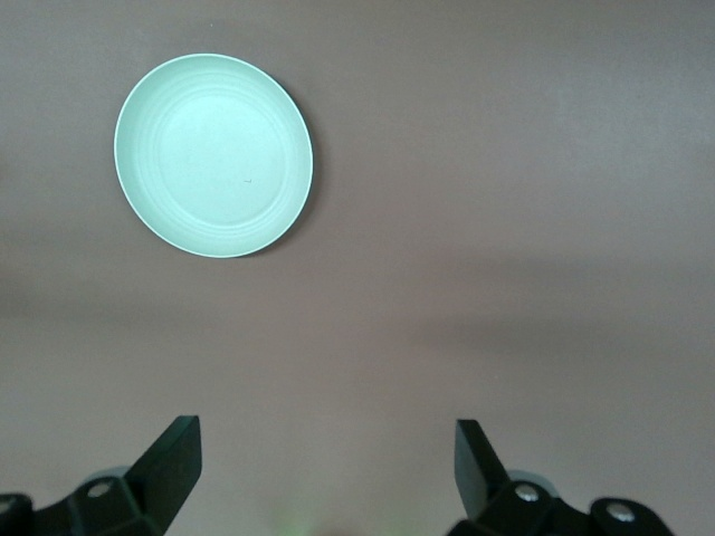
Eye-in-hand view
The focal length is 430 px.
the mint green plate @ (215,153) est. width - 22.7 cm
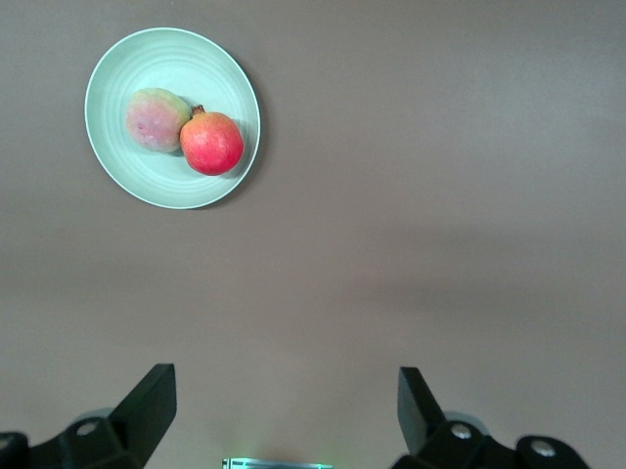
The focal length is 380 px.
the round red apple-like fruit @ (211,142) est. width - 7.7 cm
